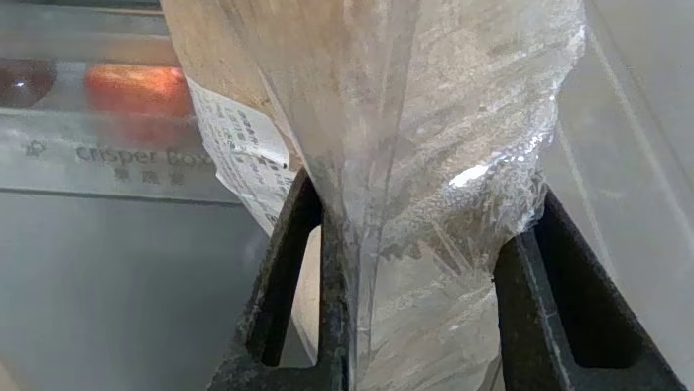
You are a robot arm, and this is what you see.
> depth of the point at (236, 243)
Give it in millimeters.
Depth: 651 millimeters.
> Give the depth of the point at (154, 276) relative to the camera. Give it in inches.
Around 27.5 inches.
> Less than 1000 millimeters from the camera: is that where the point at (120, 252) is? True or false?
True.
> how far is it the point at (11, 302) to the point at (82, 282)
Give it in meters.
Straight line: 0.108 meters.
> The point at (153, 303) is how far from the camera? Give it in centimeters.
The point at (153, 303) sits about 73.4 centimeters away.
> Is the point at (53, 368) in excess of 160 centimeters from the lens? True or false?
False.
